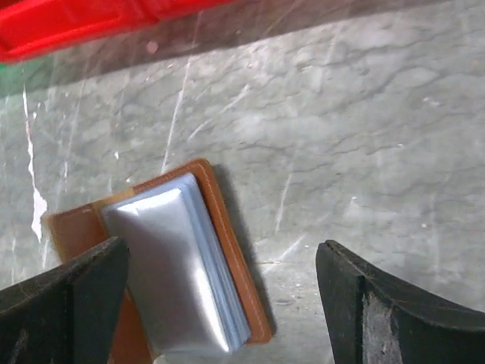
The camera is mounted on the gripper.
### Where is the card holder at [78, 229] relative to the pale grey credit card in the image, left or right?
left

### Picture-wise, does getting the pale grey credit card to the card holder at [78, 229] require moving it down or up?
up

